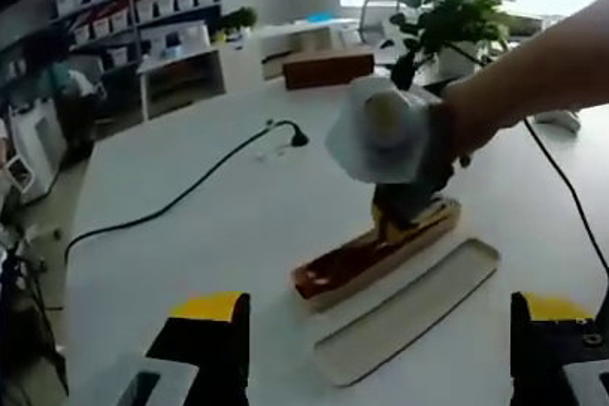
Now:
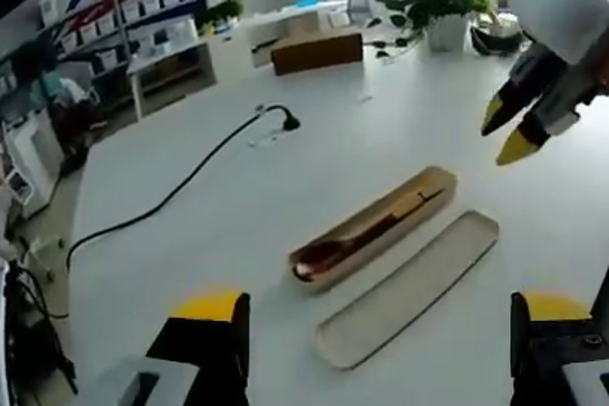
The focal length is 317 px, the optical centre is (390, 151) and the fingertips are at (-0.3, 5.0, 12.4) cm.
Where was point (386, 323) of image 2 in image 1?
[386, 343]
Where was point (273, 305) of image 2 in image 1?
[274, 318]
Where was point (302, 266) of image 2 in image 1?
[304, 281]
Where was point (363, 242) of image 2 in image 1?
[366, 264]
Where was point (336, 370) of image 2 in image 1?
[335, 387]
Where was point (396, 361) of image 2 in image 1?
[394, 380]
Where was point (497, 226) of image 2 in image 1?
[498, 254]
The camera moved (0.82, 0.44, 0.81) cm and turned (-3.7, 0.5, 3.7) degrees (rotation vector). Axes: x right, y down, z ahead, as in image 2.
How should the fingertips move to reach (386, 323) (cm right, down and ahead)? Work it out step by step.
In image 1: (386, 343)
Lens distortion: too large to triangulate
Estimated depth ≈ 26.7 cm
Right of the camera ≈ -0.3 cm
Down from the camera ≈ 16.3 cm
From the fingertips = (right, down, depth) − fingertips = (-0.3, 16.3, 26.7) − (-0.3, 5.0, 12.4) = (0.0, 11.3, 14.3) cm
Between the fingers? no
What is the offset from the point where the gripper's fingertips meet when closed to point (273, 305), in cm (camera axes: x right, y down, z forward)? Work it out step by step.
In image 1: (274, 318)
Lens distortion: significant, but it mostly cancels in the depth
Corrected for the turn = (274, 318) rotated by (3.7, -0.5, -3.7) degrees = (285, 300)
Parallax in x = 285 − 273 = 12 px
Pixels from centre = 285 − 390 = -105 px
Depth = (focal length × move right − pixels from centre × move ahead) ÷ parallax = (317 × 0.82 − (-105) × 0.81) ÷ 12 = (259.94 − (-85.05)) ÷ 12 = 344.99 ÷ 12 = 28.7 cm
Right of the camera ≈ -12.2 cm
Down from the camera ≈ 16.1 cm
From the fingertips = (right, down, depth) − fingertips = (-12.2, 16.1, 28.7) − (-0.3, 5.0, 12.4) = (-11.9, 11.1, 16.3) cm
Between the fingers? no
